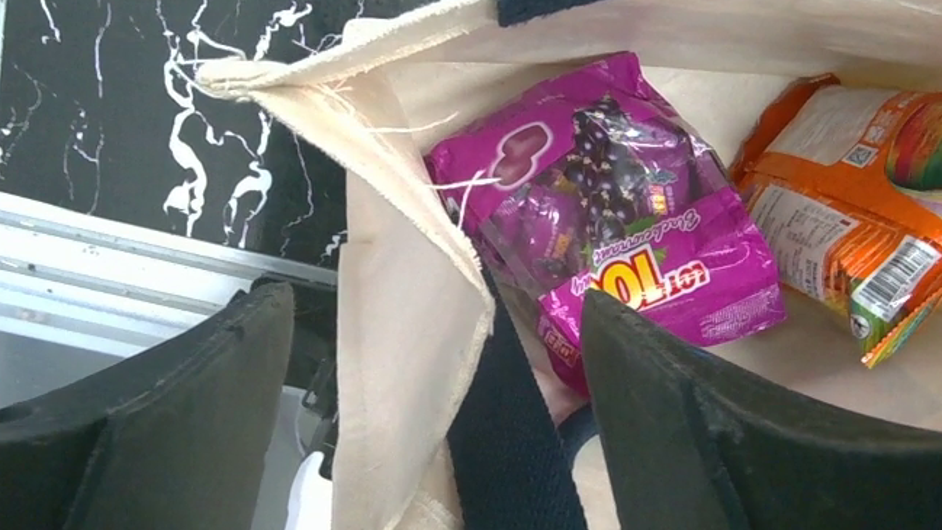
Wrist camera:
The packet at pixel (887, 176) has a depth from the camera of 29.0cm.
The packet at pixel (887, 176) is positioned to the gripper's right.
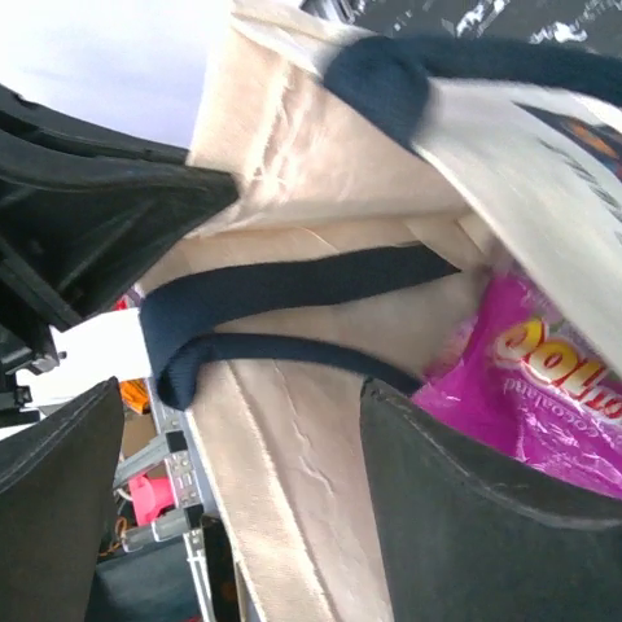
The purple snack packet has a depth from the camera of 24.4cm.
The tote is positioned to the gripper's right.
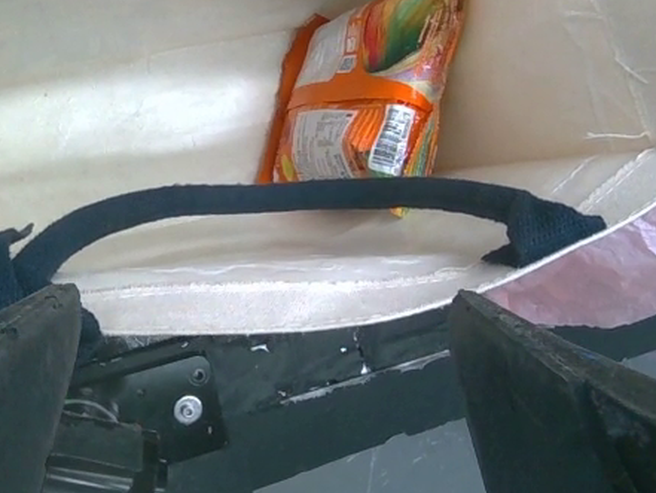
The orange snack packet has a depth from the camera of 37.1cm.
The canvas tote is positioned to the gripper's left.
